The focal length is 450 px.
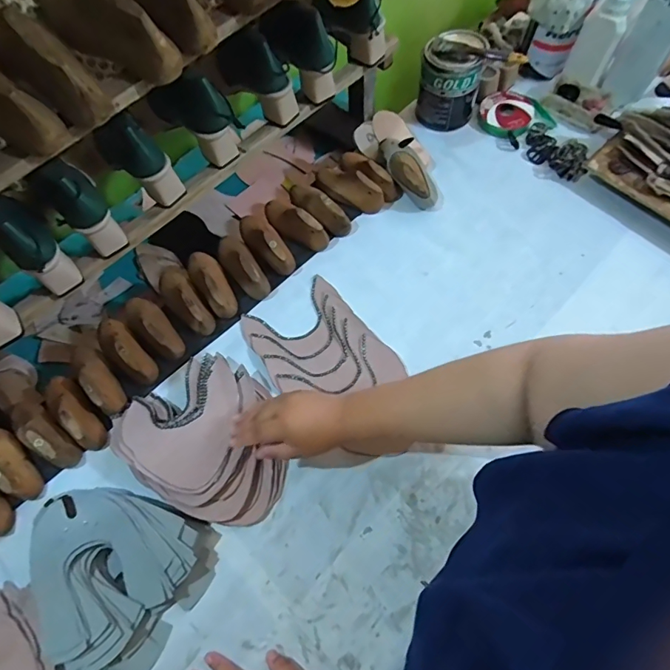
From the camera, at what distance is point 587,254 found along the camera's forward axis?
0.736 metres

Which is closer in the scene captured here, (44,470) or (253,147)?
(44,470)

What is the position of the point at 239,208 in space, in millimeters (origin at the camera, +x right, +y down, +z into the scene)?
(-210, -279, 984)

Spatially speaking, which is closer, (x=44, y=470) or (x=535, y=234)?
(x=44, y=470)

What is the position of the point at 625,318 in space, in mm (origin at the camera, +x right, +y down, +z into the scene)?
(448, -26, 685)

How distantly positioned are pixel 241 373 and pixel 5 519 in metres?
0.380

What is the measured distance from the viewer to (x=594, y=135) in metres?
0.818

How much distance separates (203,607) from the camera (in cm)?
57.5

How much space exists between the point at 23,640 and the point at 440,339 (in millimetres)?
688

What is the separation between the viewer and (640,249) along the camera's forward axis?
0.741 meters

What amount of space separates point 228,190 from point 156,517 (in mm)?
709

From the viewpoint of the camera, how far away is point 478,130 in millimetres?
845

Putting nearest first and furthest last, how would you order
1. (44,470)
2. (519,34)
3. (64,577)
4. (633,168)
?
(64,577)
(44,470)
(633,168)
(519,34)

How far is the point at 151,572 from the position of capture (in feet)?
1.828

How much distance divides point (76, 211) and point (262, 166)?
528 mm

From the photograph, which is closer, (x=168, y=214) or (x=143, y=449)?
(x=143, y=449)

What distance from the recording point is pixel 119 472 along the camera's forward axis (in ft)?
2.130

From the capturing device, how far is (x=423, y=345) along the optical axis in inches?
27.28

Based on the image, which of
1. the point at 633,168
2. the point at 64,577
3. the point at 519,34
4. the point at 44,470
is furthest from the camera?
the point at 519,34

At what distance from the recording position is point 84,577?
55.1 centimetres

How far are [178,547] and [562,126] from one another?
3.123 ft

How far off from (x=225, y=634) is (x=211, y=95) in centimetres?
72.1

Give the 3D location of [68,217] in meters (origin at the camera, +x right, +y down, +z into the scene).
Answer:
(-0.356, -0.157, 0.594)
